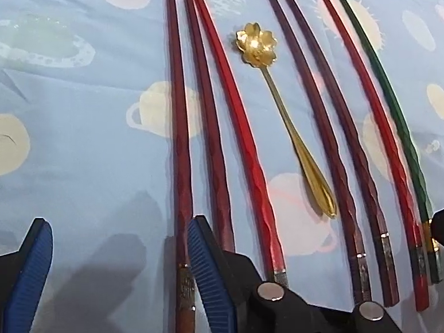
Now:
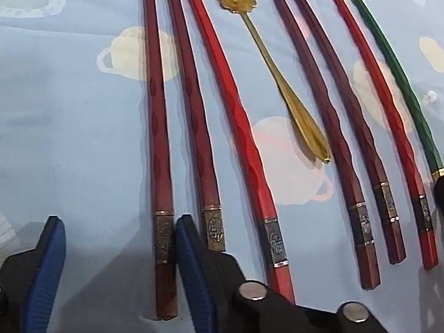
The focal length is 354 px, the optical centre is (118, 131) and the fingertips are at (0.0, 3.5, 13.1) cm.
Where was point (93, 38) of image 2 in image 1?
[122, 93]
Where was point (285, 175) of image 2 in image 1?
[294, 229]
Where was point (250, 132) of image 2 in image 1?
[265, 189]
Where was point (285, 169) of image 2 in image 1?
[295, 223]
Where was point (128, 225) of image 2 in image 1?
[152, 275]
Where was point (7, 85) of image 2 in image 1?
[39, 137]
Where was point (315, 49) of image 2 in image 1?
[328, 102]
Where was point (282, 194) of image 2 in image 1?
[291, 246]
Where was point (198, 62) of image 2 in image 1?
[220, 117]
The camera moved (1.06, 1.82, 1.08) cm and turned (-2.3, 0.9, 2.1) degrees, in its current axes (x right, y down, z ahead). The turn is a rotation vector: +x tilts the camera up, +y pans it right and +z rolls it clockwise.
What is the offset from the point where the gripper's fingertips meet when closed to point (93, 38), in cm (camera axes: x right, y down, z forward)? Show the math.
In image 1: (122, 93)
Lens distortion: small
With the camera's turn undone = (122, 93) rotated by (2.3, -0.9, -2.1) degrees = (115, 79)
Parallax in y = 79 - 38 = 41 px
Pixels from centre = 79 - 131 = -52 px
Depth = (focal length · move down - pixels from centre · move ahead) / parallax = (354 · 1.82 - (-52) · 1.08) / 41 = (644.28 - (-56.16)) / 41 = 700.44 / 41 = 17.1 cm
Right of the camera = (x - centre x) · depth / focal length = (93 - 118) · 17.1 / 354 = -1.2 cm
Down from the camera = (y - centre y) · depth / focal length = (38 - 131) · 17.1 / 354 = -4.5 cm
Offset = (right, down, depth) - fingertips = (-1.2, -4.5, 17.1) - (0.0, 3.5, 13.1) = (-1.2, -8.0, 4.0) cm
Between the fingers? no
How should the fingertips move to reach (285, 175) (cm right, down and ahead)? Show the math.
In image 1: (294, 229)
Lens distortion: too large to triangulate
Depth by eye ≈ 14.0 cm
Right of the camera ≈ 7.2 cm
Down from the camera ≈ 1.9 cm
Offset = (right, down, depth) - fingertips = (7.2, 1.9, 14.0) - (0.0, 3.5, 13.1) = (7.2, -1.6, 0.9) cm
Between the fingers? no
